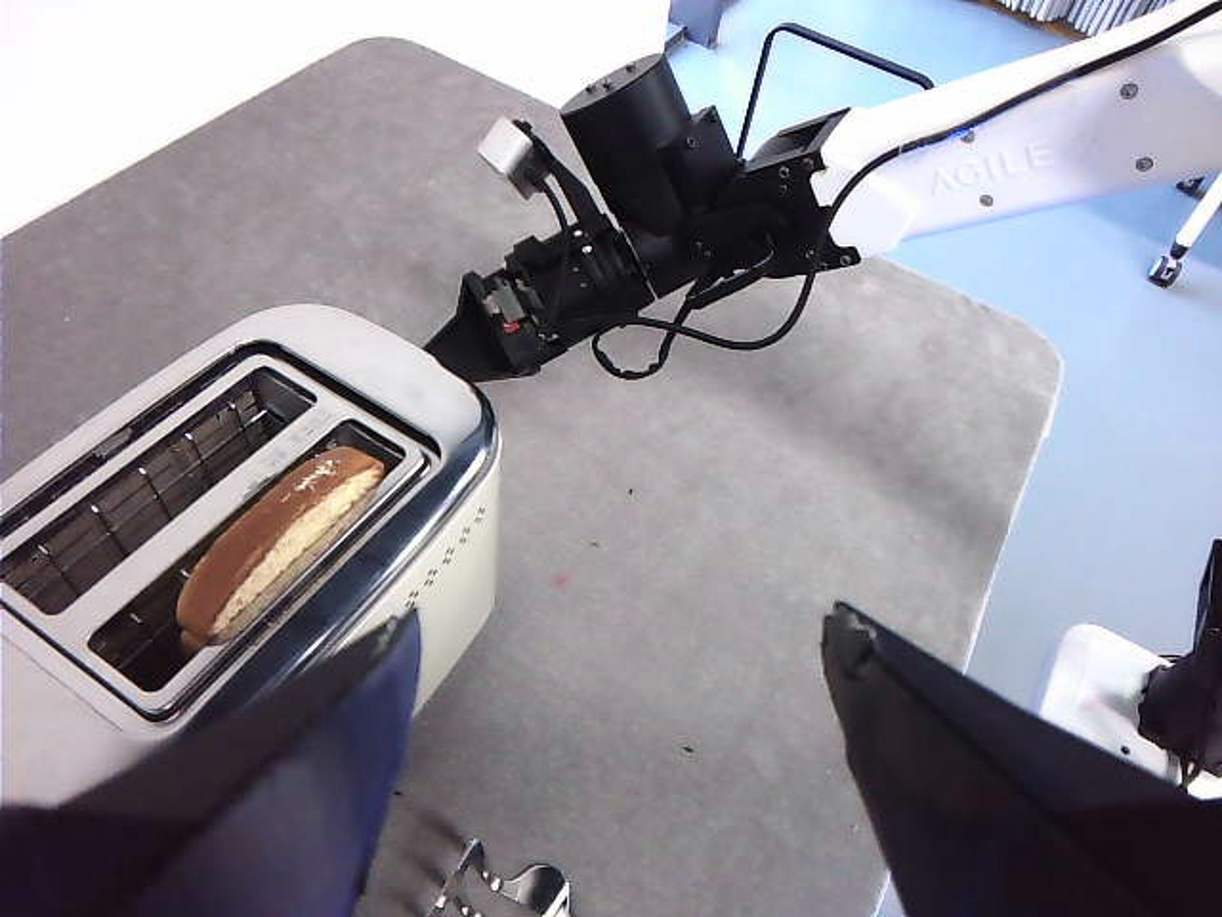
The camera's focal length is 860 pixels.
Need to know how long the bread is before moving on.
99 mm
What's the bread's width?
32 mm
